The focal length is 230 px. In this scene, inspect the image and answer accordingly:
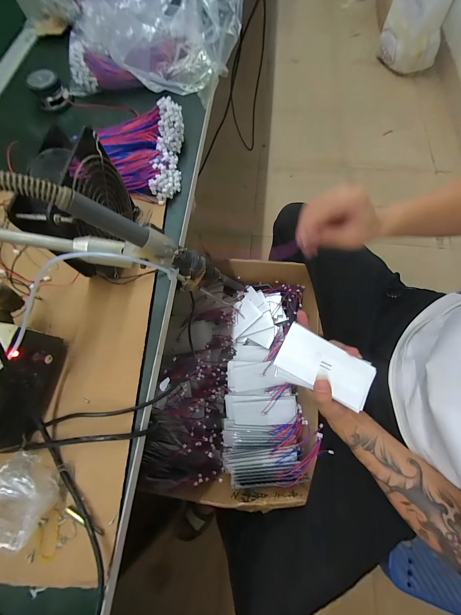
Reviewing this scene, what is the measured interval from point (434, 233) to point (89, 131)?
48.2 cm

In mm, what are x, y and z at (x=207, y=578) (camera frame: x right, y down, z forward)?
(-85, 1001, 848)

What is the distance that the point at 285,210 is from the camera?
0.622 metres

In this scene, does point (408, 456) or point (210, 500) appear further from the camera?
point (210, 500)

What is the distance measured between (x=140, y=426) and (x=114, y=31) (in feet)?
1.766

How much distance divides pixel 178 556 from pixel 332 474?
31.26 inches

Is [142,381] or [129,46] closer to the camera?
[142,381]

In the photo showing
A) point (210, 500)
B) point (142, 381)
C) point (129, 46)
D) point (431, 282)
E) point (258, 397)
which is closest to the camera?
point (142, 381)

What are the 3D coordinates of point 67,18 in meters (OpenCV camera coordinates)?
(-0.332, -0.590, 0.468)

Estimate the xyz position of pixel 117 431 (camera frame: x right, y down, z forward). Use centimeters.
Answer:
(-12.0, 13.1, 24.3)

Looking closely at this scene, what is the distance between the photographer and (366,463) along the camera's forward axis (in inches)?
13.89

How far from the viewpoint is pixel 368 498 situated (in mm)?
462

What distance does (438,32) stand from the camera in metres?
1.526

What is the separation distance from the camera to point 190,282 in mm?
199

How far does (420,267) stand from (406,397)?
2.193 ft

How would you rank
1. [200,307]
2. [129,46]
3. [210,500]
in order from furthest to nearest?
[200,307]
[210,500]
[129,46]

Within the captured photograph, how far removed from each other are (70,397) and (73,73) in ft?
1.752

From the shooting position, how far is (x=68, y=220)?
0.643ft

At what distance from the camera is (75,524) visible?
216 millimetres

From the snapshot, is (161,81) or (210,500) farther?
(210,500)

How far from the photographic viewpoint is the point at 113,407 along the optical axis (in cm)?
24.8

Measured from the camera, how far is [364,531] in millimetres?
417

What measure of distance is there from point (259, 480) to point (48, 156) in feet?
1.870
